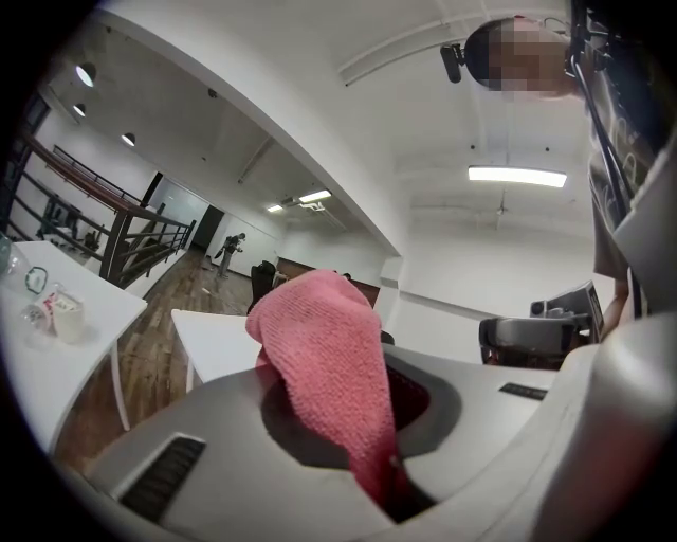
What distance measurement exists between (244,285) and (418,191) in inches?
201.87

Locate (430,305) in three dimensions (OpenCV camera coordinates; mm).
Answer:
(1388, 761, 2644)

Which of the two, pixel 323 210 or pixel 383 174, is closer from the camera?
pixel 383 174

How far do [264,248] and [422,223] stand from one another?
5.35m

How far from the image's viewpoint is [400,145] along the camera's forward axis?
2103mm

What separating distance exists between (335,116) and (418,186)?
1873 millimetres

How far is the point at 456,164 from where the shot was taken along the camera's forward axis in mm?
1911

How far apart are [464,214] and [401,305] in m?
2.07

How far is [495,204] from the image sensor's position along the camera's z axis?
2.06 m

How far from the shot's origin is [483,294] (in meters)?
2.08

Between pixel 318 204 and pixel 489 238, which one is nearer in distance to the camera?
pixel 489 238

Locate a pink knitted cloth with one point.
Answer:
[328,348]

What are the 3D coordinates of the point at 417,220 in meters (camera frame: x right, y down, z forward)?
(1.414, -0.931, 3.287)

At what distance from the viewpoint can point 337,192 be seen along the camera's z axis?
1785mm

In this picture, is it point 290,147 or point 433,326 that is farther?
point 433,326

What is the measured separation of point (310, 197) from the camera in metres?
3.52

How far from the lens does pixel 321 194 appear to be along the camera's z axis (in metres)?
3.25

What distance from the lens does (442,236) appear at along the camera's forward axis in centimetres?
283.0
